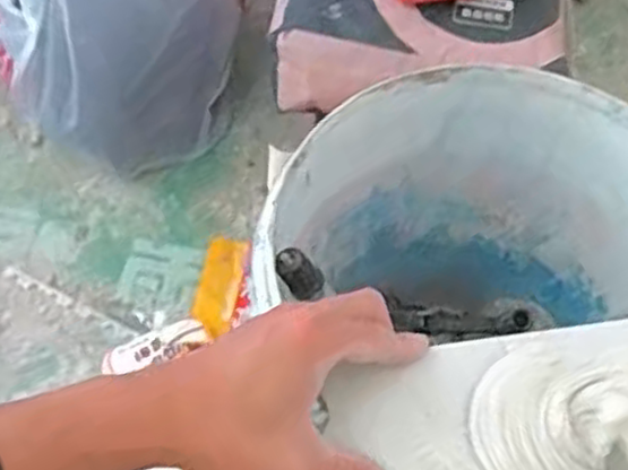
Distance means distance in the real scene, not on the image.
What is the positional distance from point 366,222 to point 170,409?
0.37 m

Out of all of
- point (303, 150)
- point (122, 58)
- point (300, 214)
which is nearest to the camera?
point (303, 150)

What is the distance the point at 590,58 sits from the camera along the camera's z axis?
106.2 cm

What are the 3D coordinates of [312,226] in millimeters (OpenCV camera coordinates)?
(0, -6, 652)

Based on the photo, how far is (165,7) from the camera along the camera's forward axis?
2.811 feet

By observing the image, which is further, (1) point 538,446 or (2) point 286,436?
(1) point 538,446

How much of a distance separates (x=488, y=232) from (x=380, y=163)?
157mm

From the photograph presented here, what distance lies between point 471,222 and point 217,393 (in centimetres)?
41.9

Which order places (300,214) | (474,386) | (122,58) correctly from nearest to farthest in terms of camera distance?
(474,386)
(300,214)
(122,58)

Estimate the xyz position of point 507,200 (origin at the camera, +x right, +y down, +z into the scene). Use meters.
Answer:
(0.166, -0.029, 0.704)

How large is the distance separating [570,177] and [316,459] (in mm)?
363

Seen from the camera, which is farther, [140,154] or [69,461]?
[140,154]

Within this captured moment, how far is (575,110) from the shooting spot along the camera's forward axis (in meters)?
0.59

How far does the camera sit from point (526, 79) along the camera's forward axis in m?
0.59

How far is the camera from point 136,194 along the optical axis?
0.93 meters

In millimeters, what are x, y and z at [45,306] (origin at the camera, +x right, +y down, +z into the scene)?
(-273, 74, 857)

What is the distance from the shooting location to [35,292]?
2.836 feet

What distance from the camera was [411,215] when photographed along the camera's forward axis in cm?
72.4

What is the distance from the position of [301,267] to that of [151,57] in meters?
0.44

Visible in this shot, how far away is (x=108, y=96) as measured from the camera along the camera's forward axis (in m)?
0.85

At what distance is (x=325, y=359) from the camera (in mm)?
390

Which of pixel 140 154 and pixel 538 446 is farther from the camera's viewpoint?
pixel 140 154

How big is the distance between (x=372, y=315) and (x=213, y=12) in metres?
0.57
